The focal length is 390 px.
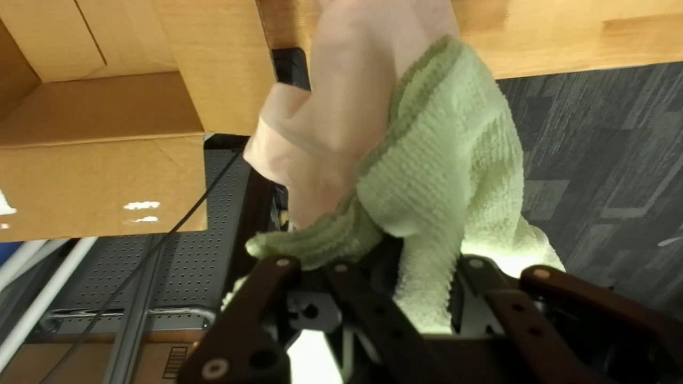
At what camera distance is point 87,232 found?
439 millimetres

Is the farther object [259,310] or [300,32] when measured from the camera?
[300,32]

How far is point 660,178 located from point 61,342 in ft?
8.317

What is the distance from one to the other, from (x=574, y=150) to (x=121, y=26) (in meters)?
1.905

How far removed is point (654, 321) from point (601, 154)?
2.100 meters

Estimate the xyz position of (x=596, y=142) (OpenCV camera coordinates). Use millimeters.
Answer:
(1165, -239, 1801)

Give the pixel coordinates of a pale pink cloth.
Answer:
(352, 106)

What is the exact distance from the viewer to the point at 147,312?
947mm

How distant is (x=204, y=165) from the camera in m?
0.445

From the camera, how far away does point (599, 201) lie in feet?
6.797

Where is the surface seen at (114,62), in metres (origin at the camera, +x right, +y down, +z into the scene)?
(-0.324, -0.186, 0.554)

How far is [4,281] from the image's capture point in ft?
2.849

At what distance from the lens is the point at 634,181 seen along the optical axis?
1.968 metres

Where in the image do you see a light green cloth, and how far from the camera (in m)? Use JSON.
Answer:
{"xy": [437, 160], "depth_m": 0.137}

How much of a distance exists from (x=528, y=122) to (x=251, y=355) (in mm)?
1879

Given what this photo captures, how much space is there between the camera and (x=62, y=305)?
3.415 ft

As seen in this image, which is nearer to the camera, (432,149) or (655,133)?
(432,149)

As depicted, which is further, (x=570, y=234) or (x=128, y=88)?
(x=570, y=234)

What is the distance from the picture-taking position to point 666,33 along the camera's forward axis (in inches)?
21.44
